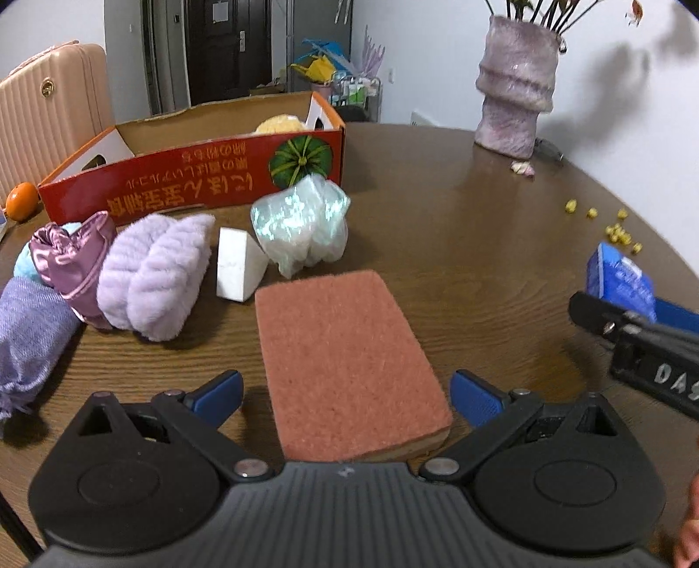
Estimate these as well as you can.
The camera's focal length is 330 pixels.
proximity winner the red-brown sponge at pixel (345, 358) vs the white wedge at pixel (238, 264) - the red-brown sponge
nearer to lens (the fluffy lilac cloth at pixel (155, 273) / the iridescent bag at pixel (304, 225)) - the fluffy lilac cloth
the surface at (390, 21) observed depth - 132.8 cm
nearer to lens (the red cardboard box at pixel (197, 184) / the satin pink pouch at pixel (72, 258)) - the satin pink pouch
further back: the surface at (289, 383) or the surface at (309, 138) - the surface at (309, 138)
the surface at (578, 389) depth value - 15.9 cm
